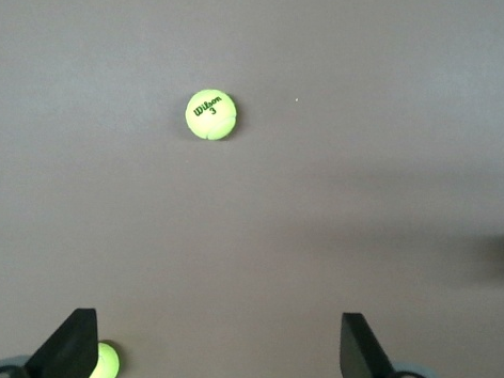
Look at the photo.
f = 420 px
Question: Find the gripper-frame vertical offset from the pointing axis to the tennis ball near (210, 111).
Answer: up by 11.8 centimetres

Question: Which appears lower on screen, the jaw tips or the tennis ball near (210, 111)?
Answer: the jaw tips

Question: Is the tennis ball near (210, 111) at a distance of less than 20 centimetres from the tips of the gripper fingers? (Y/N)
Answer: N

